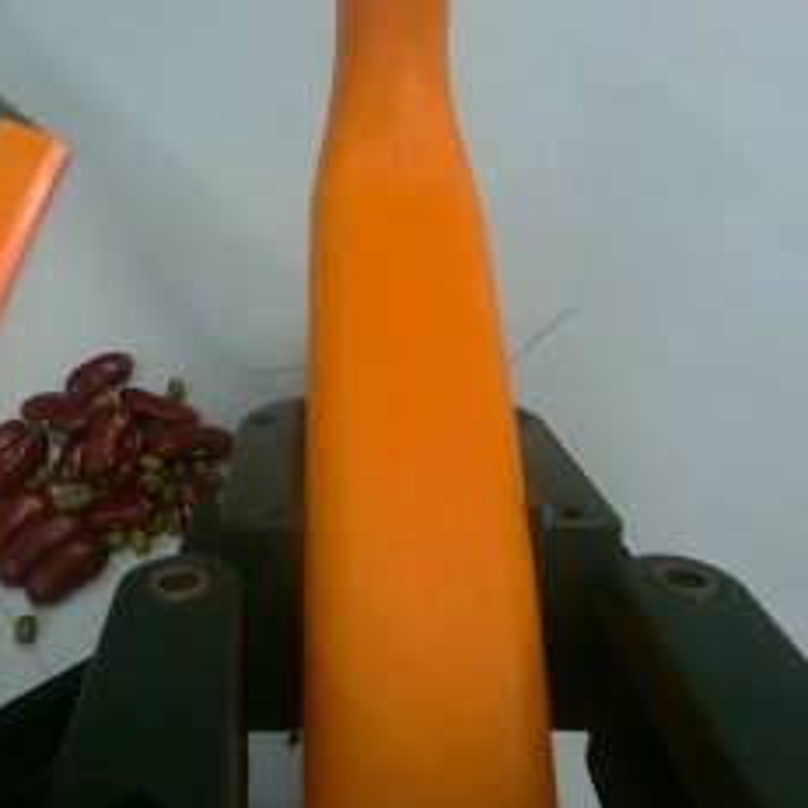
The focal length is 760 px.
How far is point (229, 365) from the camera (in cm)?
16.5
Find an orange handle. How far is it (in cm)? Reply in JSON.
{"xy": [424, 659], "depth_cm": 7.0}
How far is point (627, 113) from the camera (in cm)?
21.4
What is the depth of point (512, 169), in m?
0.200
